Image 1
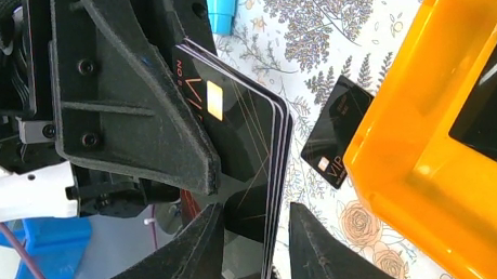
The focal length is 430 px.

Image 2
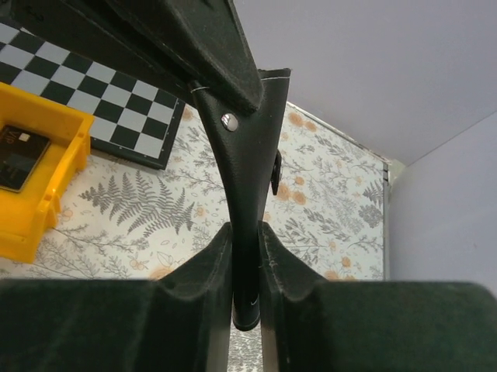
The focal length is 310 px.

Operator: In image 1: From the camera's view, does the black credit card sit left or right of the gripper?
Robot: right
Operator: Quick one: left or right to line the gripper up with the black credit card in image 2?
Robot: left
